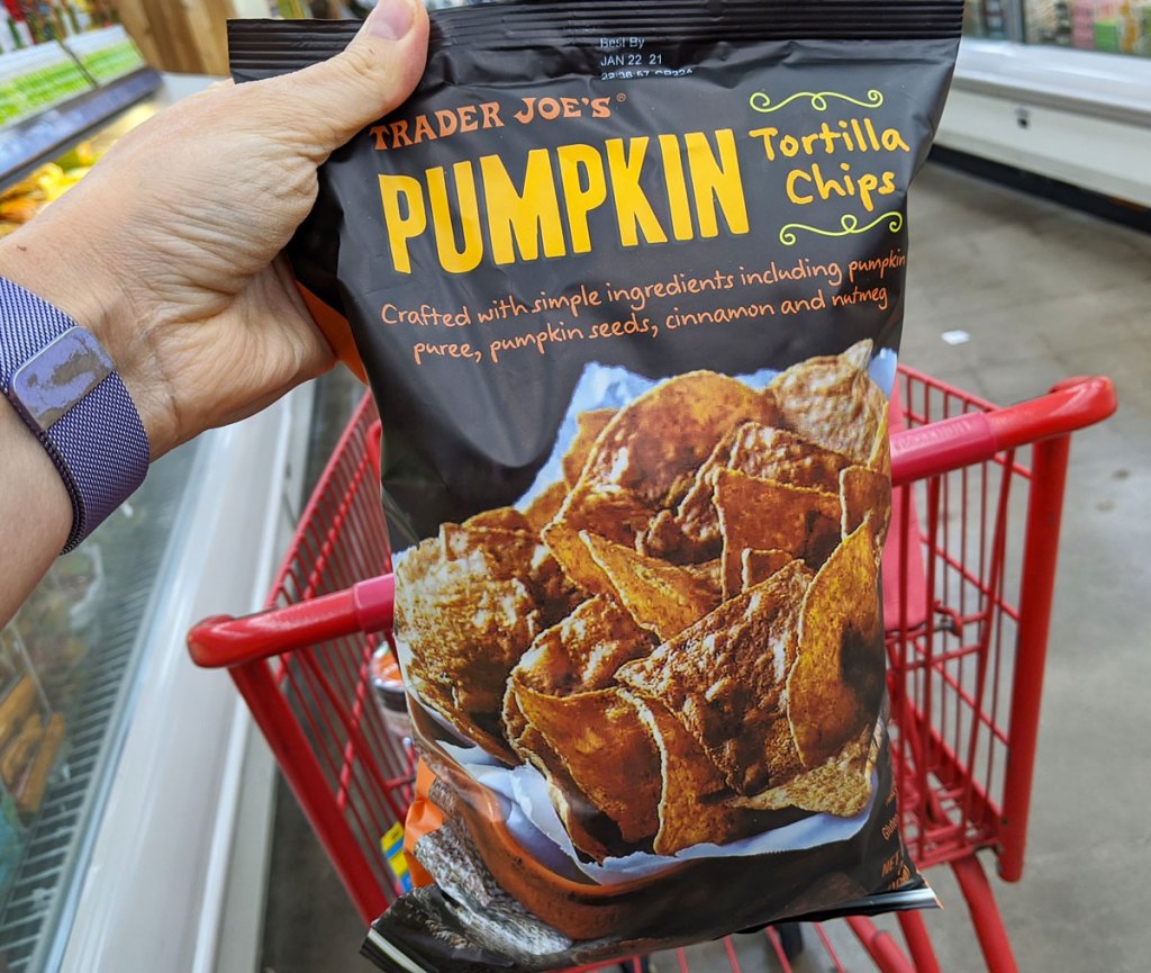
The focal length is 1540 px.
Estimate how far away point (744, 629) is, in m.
0.75
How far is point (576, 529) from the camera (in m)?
0.74
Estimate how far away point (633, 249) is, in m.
0.74
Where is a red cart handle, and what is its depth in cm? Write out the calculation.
Pixel: (906, 468)
Edges: (195, 654), (1113, 398)
Apparent size = sqrt((1113 - 195)**2 + (654 - 398)**2) = 953 px
Physical size ~ 52.0 cm
Distance = focal length * physical size / apparent size = 1540 * 52.0 / 953 = 84.0 cm
